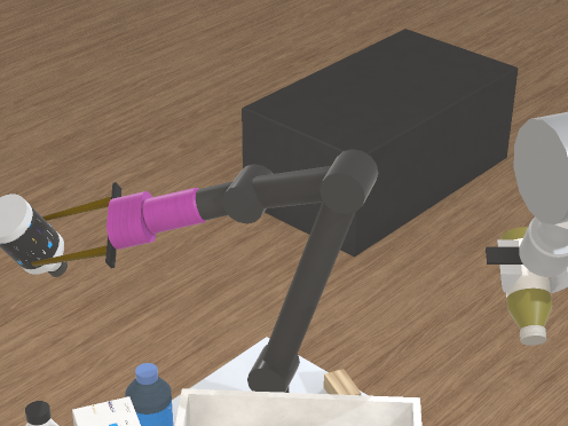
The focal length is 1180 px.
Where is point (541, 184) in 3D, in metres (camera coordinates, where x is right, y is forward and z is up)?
(0.250, 1.144, 0.027)

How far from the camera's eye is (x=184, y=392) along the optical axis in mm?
1476

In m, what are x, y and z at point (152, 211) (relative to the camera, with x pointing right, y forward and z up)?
(-0.175, 1.569, 0.002)

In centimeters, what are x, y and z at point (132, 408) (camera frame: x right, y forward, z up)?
(-18.2, 140.5, -23.4)

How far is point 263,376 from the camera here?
1.596 meters

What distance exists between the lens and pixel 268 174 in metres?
1.553

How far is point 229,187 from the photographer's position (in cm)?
153.5

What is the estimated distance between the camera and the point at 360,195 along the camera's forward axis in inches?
54.94

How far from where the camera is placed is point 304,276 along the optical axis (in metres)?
1.498

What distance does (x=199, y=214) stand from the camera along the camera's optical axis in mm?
1557

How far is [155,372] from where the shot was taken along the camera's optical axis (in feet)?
5.164

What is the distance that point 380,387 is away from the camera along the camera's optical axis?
2947mm
